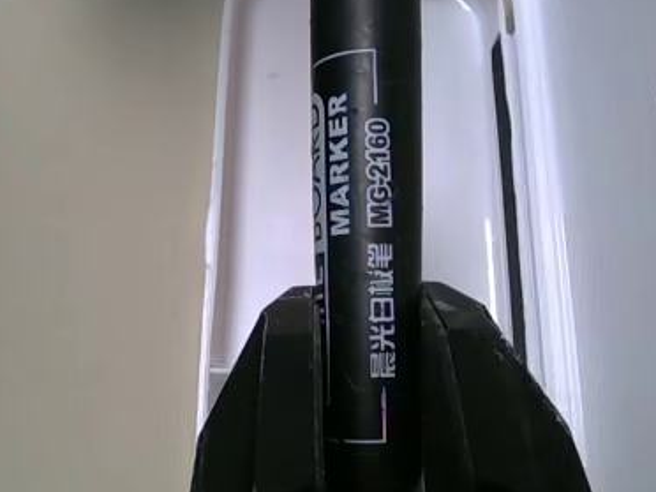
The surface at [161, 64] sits 21.5 cm from the camera.
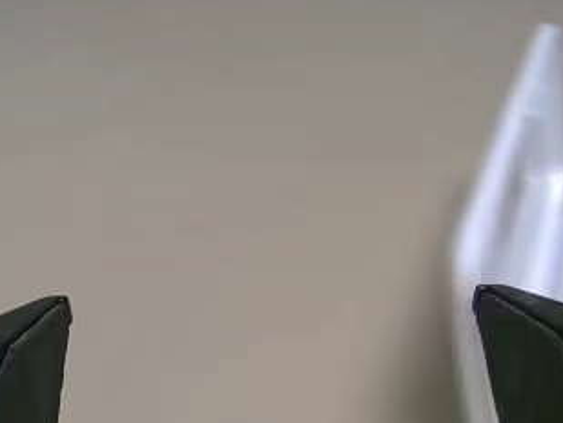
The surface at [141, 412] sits 27.6 cm from the camera.
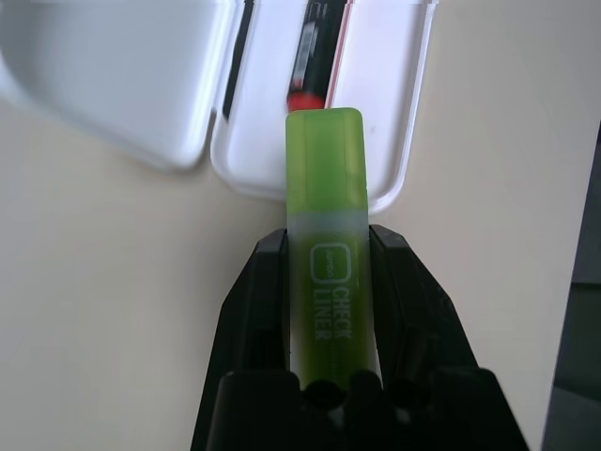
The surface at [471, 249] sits 15.8 cm from the camera.
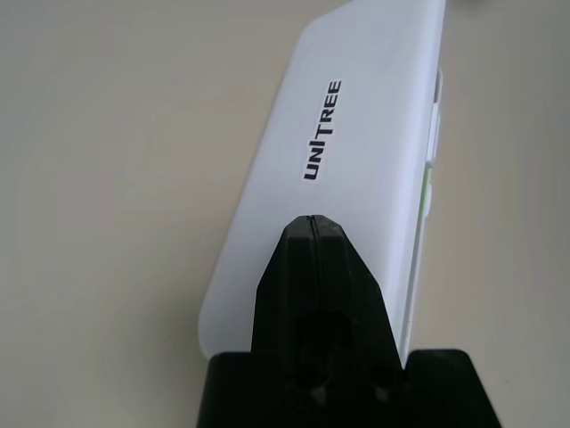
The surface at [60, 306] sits 17.3 cm from the camera.
